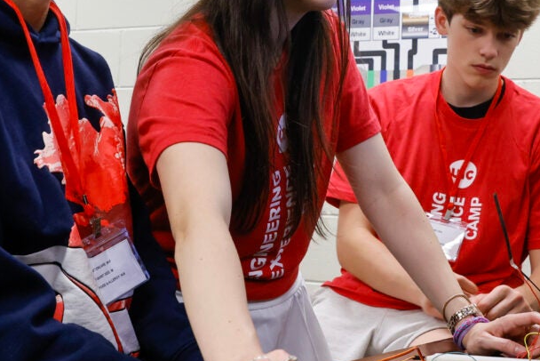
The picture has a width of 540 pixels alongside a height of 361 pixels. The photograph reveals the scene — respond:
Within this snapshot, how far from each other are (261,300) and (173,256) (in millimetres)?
155

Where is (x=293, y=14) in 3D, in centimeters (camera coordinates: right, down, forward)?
(4, -26, 139)

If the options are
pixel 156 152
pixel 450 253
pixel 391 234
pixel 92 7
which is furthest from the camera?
pixel 92 7

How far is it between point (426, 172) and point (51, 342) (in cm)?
122

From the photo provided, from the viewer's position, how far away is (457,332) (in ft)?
4.59

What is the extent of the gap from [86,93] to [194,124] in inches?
13.8

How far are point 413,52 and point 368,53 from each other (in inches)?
6.0

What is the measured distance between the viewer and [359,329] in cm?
204

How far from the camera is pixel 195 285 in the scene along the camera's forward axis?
1.02 m

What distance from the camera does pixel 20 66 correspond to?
129 cm

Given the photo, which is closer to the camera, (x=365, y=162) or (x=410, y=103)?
(x=365, y=162)

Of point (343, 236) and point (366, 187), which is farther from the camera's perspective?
point (343, 236)

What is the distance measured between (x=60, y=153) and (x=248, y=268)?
330mm

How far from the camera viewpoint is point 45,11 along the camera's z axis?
1429 millimetres

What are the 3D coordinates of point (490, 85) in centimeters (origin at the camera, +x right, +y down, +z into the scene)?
(54, -23, 214)

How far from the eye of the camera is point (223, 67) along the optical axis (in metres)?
1.23

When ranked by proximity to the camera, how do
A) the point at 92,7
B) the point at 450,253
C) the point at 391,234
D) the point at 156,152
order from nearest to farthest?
the point at 156,152 < the point at 391,234 < the point at 450,253 < the point at 92,7

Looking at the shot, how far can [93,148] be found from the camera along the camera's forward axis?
132cm

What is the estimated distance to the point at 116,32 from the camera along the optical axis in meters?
3.36

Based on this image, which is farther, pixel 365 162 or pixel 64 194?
pixel 365 162

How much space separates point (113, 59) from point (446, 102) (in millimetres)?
1574

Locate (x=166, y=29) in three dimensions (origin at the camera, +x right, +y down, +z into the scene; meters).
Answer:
(-0.15, -0.22, 1.33)

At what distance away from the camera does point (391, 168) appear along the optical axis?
1582mm
